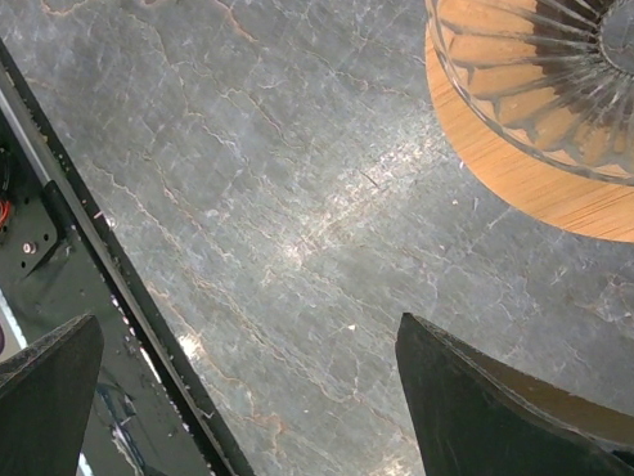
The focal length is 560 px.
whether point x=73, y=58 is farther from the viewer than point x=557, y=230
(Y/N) Y.
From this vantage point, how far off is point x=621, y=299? Approx. 28.9 cm.
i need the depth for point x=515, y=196 Approx. 17.0 cm.
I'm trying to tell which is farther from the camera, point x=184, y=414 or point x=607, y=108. Point x=184, y=414.
